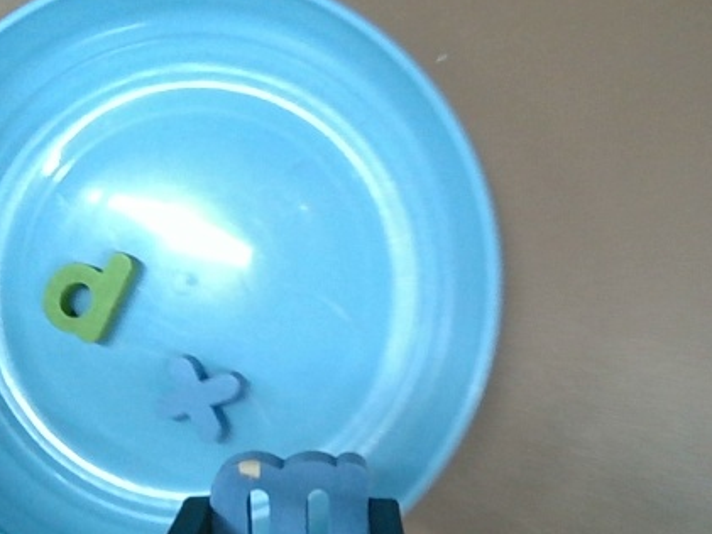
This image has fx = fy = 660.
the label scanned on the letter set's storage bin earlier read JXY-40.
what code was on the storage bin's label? the label on the bin read JXY-40.
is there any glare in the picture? yes, there's a bright white reflection near the middle of the plate.
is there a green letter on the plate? yes, there is
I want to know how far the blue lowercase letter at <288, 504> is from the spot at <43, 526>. 4.3in
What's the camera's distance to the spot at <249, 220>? 8.8in
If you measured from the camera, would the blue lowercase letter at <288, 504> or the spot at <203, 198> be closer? the blue lowercase letter at <288, 504>
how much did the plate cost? i can't tell the plate's price from a photo.
